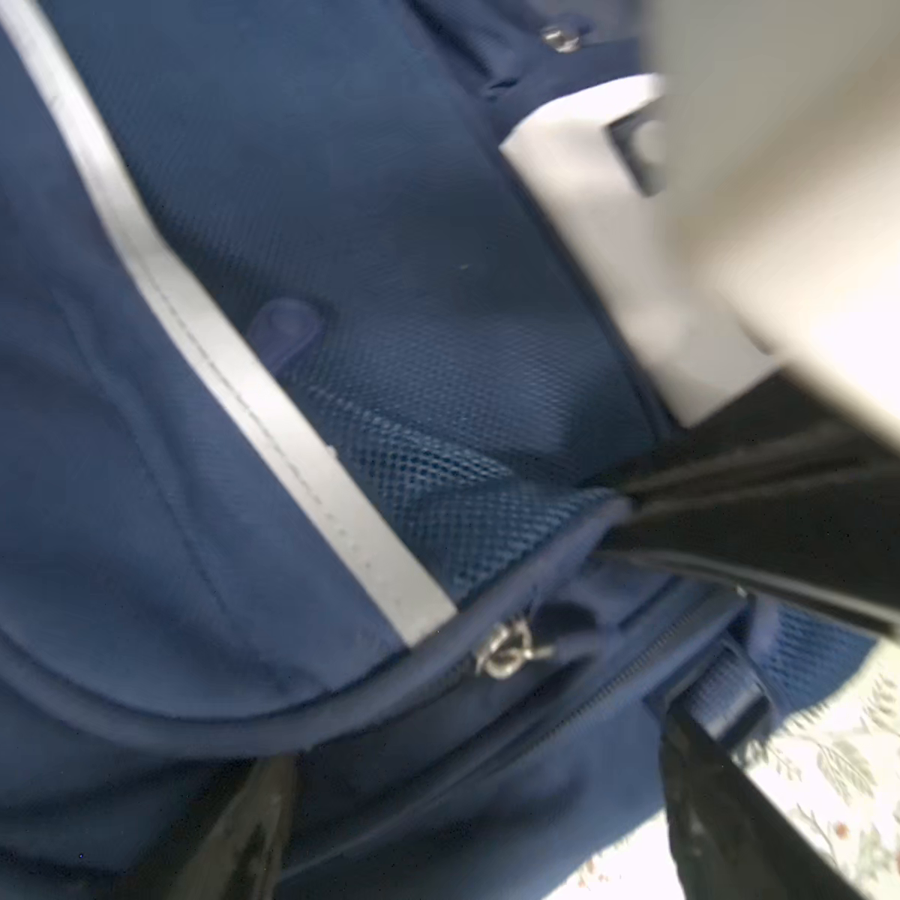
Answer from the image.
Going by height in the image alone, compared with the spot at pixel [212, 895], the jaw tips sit higher.
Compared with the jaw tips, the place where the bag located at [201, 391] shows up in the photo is higher.
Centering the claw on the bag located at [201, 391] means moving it 5 cm to the left and 6 cm up.
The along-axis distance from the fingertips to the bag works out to 2 cm.
